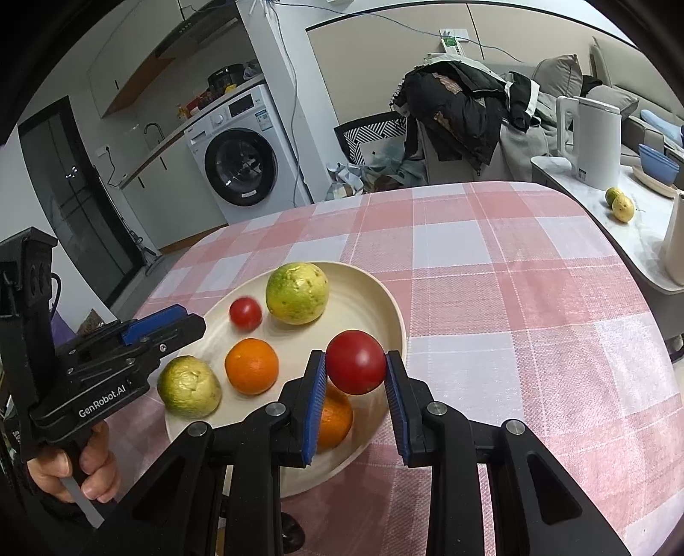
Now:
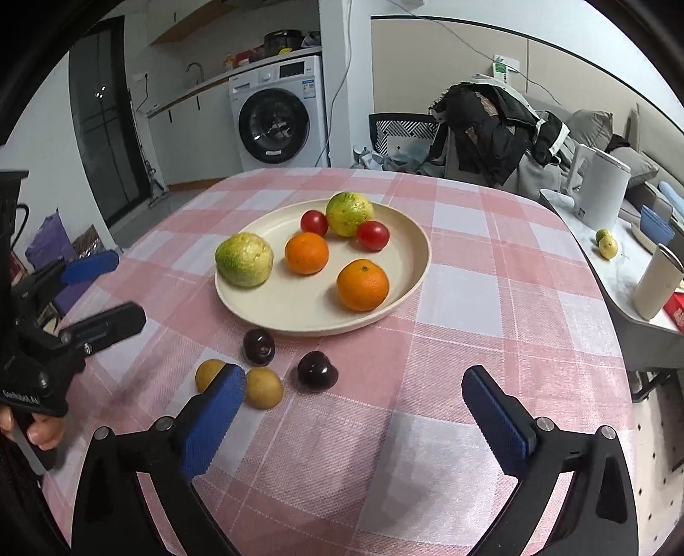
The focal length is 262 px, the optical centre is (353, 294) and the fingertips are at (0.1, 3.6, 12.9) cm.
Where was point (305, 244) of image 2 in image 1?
[243, 360]
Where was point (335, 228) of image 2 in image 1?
[283, 319]
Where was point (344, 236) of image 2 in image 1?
[297, 325]
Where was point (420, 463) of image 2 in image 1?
out of view
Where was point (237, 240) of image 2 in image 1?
[168, 374]
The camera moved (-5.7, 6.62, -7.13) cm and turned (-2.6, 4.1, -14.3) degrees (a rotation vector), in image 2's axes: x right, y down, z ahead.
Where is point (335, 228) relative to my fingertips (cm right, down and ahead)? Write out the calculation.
Match in image 1: (283, 319)
Lens distortion: small
Corrected for the turn = (283, 319) rotated by (2.6, -4.1, 14.3) degrees = (260, 287)
Disparity in x = 260 - 335 = -75 px
Pixels from centre = 260 - 353 = -93 px
Depth = (focal length × move right - pixels from centre × move ahead) / disparity = (262 × (-5.7) - (-93) × (-7.13)) / (-75) = (-1493.4 - 663.09) / (-75) = -2156.49 / (-75) = 28.8 cm
Right of the camera ≈ -2.0 cm
Down from the camera ≈ -7.5 cm
Offset = (right, down, depth) - fingertips = (-2.0, -7.5, 28.8) - (0.1, 3.6, 12.9) = (-2.1, -11.1, 15.9) cm
Between the fingers? no
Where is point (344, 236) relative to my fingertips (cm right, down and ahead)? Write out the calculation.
Match in image 1: (297, 325)
Lens distortion: small
Corrected for the turn = (297, 325) rotated by (2.6, -4.1, 14.3) degrees = (273, 296)
Disparity in x = 273 - 344 = -71 px
Pixels from centre = 273 - 353 = -80 px
Depth = (focal length × move right - pixels from centre × move ahead) / disparity = (262 × (-5.7) - (-80) × (-7.13)) / (-71) = (-1493.4 - 570.4) / (-71) = -2063.8 / (-71) = 29.1 cm
Right of the camera ≈ -1.0 cm
Down from the camera ≈ -6.6 cm
Offset = (right, down, depth) - fingertips = (-1.0, -6.6, 29.1) - (0.1, 3.6, 12.9) = (-1.1, -10.2, 16.2) cm
Between the fingers? no
